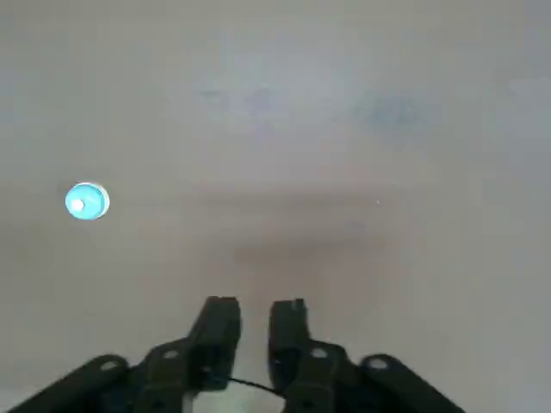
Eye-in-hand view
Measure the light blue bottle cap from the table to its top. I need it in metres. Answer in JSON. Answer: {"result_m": 0.038}
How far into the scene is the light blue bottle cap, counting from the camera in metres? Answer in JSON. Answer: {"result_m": 0.537}
